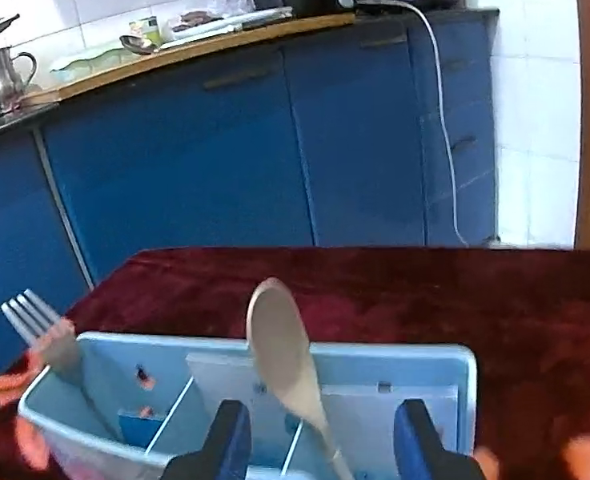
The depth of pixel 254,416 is 219 mm.
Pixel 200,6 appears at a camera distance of 1264 mm.
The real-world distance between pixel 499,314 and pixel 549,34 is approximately 1186 mm.
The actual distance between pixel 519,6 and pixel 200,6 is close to 906 mm.
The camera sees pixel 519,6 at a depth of 1206 mm.
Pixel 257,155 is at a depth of 915 mm.
